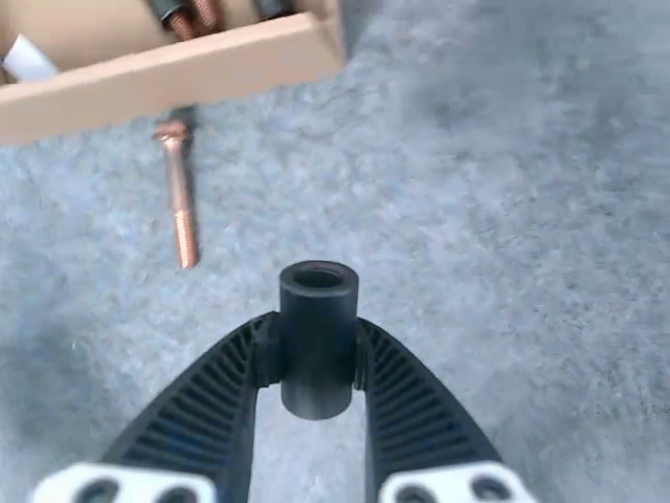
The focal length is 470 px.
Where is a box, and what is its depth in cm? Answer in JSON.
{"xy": [127, 70], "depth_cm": 17.9}
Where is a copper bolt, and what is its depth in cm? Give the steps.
Pixel: (173, 135)
Edges: (168, 120), (197, 262)
Span in pixels = √((197 − 168)² + (262 − 120)²) = 145 px
Real span ≈ 7.3 cm
Depth = focal length × real span ÷ span in pixels = 470 × 7.3 ÷ 145 = 23.7 cm
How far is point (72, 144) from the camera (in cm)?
25.8
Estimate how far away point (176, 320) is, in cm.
26.2
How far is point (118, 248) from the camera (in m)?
0.26
